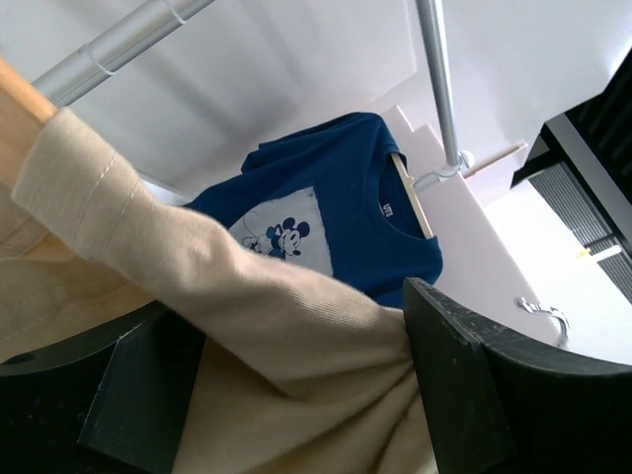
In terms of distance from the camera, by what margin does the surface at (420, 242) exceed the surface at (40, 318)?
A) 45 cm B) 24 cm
A
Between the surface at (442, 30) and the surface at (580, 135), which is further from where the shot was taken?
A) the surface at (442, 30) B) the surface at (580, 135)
B
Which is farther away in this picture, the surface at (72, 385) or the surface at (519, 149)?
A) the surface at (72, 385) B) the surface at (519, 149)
B
